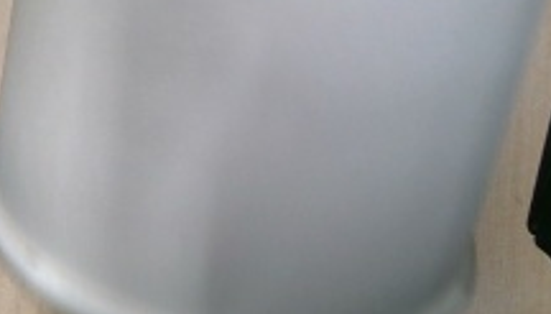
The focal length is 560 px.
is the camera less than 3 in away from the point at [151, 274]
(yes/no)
yes

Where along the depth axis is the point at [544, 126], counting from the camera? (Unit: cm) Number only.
17

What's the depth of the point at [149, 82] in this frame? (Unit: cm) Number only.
5

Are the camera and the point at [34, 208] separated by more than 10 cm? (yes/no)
no

